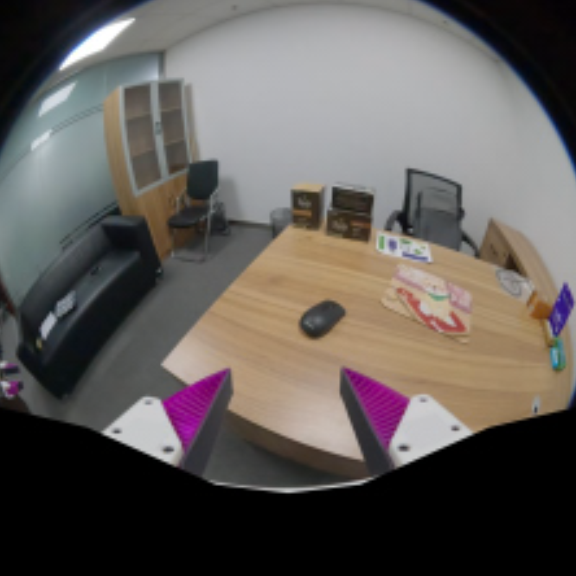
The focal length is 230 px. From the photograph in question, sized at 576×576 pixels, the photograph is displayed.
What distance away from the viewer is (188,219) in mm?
1808

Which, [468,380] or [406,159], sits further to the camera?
[406,159]

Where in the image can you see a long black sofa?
(84, 302)

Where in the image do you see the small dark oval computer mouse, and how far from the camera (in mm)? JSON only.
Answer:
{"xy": [323, 317], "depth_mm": 450}

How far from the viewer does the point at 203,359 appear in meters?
0.419

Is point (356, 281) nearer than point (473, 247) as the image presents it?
Yes

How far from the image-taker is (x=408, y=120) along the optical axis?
1.133m

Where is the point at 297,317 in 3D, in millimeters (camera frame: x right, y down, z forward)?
(20, 65, 492)

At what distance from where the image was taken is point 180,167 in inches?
71.20

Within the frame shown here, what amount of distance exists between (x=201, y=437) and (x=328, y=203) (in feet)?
6.647

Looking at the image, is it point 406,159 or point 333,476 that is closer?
point 333,476

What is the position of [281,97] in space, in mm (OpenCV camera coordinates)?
(-54, -1586, 1376)

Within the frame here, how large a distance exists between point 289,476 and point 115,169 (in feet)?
7.907

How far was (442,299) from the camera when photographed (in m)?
0.498

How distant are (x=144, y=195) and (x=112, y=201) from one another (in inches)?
17.85

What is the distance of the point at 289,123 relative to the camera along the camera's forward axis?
1.529m

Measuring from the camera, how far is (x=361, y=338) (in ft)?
1.448

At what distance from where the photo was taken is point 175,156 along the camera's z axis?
66.47 inches

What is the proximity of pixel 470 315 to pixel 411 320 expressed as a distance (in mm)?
205

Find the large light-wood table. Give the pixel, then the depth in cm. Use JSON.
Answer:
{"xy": [258, 348], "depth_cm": 43.5}

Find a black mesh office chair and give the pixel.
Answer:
(432, 203)
